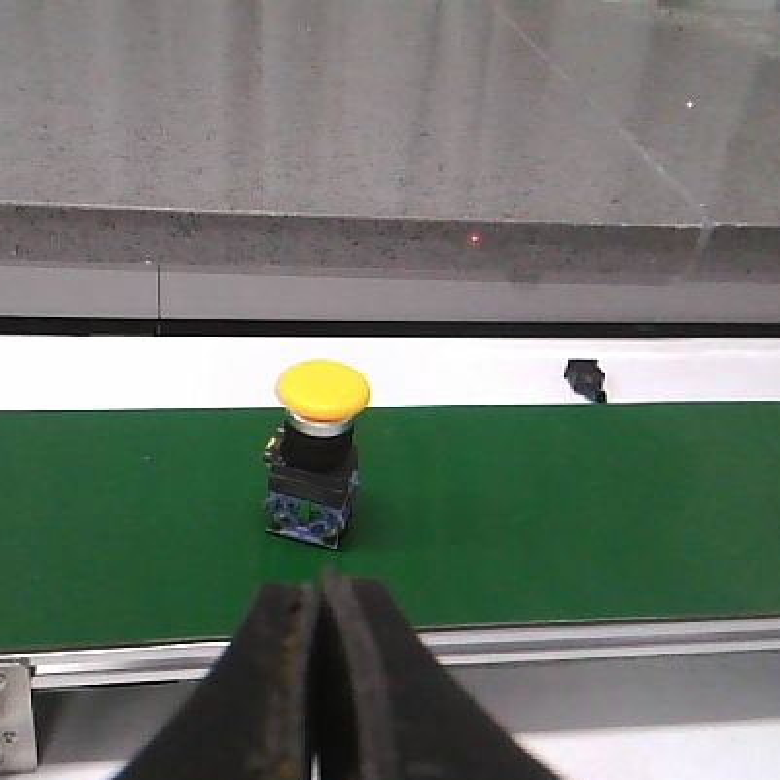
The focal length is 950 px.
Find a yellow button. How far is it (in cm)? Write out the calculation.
Location: (321, 390)
Edges: (277, 390), (368, 390)
Size in pixels = 368 - 277 = 91 px
Actual size ~ 3.6 cm
Distance from the camera = focal length * actual size / size in pixels = 950 * 3.6 / 91 = 37.6 cm
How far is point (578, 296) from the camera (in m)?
0.686
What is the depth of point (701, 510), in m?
0.448
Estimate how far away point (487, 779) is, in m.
0.073
